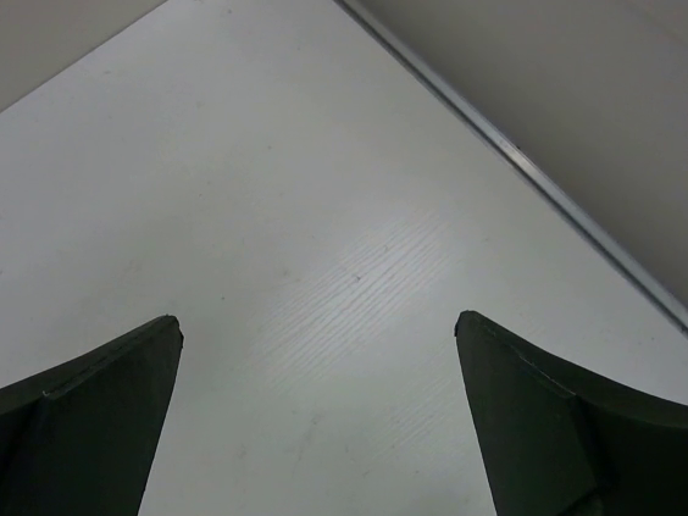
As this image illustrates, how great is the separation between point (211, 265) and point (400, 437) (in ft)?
0.736

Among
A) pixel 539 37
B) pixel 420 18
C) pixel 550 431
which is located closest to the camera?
pixel 550 431

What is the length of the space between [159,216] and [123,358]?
377 mm

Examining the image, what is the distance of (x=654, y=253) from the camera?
18.36 inches

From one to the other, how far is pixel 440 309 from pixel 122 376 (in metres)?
0.342

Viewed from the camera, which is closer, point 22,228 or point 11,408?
point 11,408

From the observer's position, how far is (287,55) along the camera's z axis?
20.01 inches

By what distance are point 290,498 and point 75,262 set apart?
0.291 m

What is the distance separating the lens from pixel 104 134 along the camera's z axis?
487mm

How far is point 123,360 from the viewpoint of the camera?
0.357 ft

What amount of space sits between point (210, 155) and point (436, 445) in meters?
0.339

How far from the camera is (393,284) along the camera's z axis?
430 mm

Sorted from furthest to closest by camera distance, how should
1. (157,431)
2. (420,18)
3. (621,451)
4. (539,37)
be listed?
(420,18) > (539,37) > (157,431) > (621,451)

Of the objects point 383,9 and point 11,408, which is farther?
point 383,9

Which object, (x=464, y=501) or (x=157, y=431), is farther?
(x=464, y=501)

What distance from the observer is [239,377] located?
1.352 ft

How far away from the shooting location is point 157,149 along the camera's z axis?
0.479 meters

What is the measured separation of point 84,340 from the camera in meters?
0.427

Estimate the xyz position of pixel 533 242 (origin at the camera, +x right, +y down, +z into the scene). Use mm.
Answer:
(171, -14, 436)

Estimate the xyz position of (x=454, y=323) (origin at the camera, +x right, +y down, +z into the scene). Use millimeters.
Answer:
(95, 57, 418)

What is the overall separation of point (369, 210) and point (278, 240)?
0.291ft

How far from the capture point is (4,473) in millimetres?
70

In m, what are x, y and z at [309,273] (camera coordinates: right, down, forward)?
(-0.032, 0.014, 0.436)
